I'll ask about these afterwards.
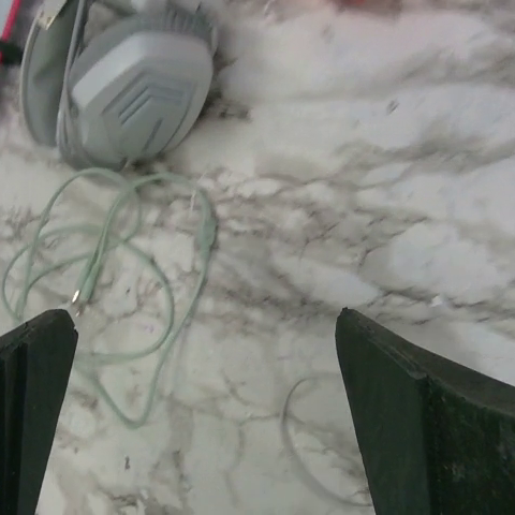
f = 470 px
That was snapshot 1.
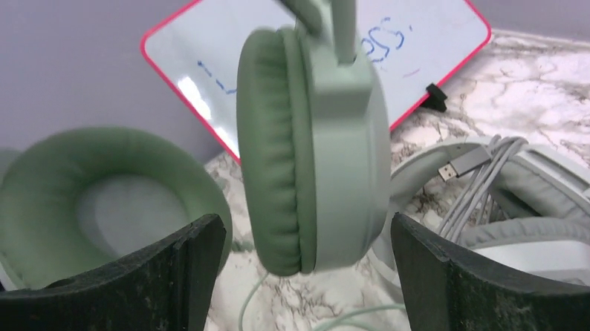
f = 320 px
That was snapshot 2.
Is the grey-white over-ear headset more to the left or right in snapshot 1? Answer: left
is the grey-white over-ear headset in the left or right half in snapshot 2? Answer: right
